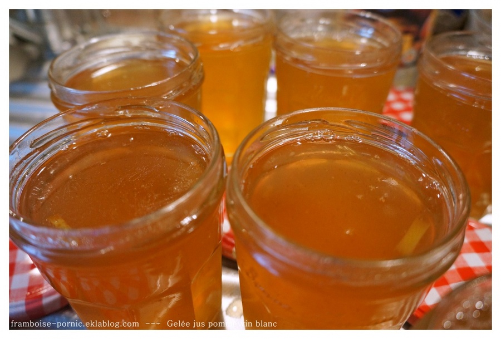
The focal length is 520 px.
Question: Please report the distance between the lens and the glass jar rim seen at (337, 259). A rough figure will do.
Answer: 15 centimeters

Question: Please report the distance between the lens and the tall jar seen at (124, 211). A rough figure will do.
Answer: 18 centimeters

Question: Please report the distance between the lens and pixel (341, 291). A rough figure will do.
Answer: 15 centimeters

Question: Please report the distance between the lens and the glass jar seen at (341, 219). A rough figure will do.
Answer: 17 centimeters

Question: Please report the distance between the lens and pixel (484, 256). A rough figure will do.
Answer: 24 centimeters

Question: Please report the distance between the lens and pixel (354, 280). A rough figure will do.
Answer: 15 centimeters

